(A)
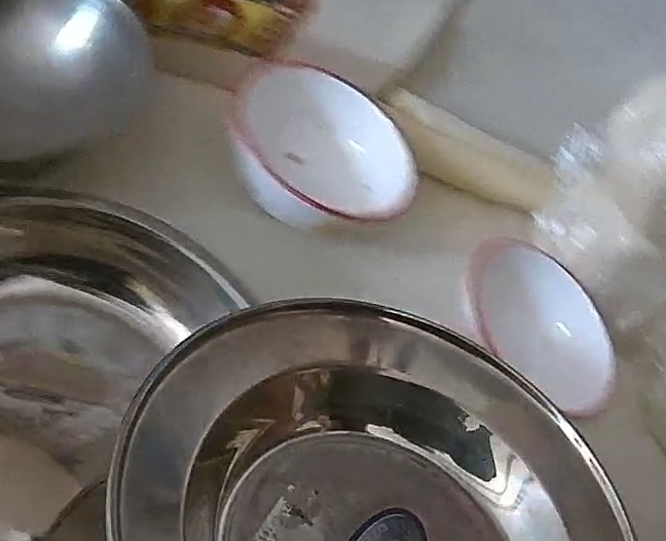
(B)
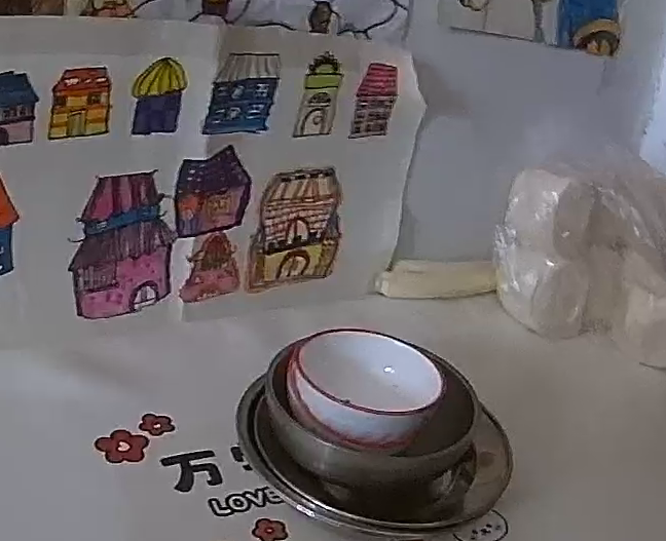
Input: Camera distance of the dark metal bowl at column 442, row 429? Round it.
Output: Around 16 inches
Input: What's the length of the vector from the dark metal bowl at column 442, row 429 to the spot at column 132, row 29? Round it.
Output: Around 12 inches
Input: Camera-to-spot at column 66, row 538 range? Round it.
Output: Around 14 inches
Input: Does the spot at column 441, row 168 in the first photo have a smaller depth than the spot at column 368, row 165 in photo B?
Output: Yes
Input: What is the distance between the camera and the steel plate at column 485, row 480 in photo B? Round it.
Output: Around 17 inches
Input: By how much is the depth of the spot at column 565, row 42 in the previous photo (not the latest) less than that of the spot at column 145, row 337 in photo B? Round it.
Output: 7 inches
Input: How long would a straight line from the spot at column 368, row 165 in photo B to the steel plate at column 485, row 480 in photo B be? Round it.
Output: Around 11 inches
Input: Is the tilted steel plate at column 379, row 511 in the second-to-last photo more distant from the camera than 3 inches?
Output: Yes
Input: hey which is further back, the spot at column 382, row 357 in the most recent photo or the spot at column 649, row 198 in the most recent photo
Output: The spot at column 649, row 198 in the most recent photo
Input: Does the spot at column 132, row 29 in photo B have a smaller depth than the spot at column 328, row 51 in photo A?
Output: No
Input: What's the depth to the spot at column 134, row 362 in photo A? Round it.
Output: Around 10 inches
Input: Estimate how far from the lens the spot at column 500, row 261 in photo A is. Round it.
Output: Around 14 inches
